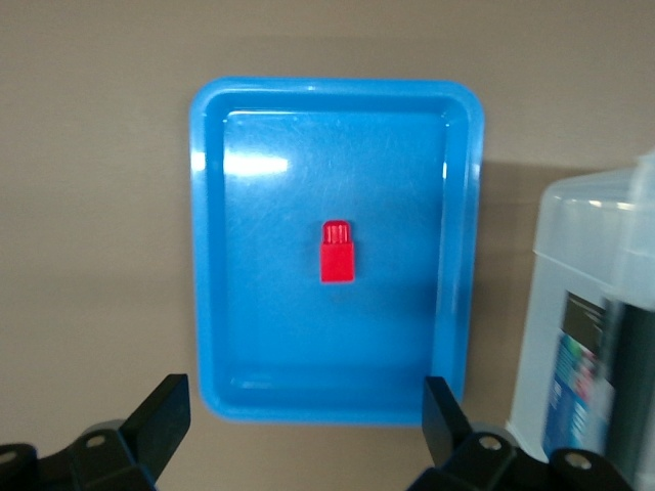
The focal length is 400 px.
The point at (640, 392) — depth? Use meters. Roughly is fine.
Looking through the camera, the point at (640, 392) is about 0.24 m away.
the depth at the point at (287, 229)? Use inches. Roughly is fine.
The point at (287, 229) lies at roughly 16 in from the camera.
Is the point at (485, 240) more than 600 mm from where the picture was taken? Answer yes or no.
no
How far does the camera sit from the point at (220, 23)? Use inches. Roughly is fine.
The point at (220, 23) has a depth from the camera of 14 in.
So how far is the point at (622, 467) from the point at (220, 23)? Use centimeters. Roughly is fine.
A string stretched from the point at (622, 467) to the point at (220, 23) would measure 47 cm.
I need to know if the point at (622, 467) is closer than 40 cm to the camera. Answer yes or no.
yes
